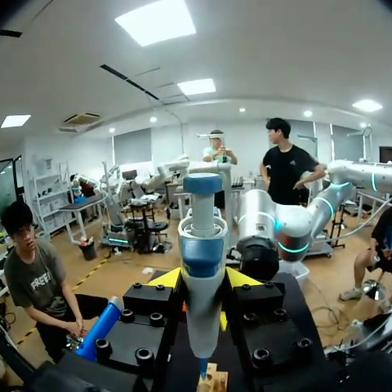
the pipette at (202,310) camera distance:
0.091 meters.
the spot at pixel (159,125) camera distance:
5.261 meters.
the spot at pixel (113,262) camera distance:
2.177 meters.
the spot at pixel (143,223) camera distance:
2.697 meters.
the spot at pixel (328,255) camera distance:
1.756 meters.
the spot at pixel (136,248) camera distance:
2.562 meters.
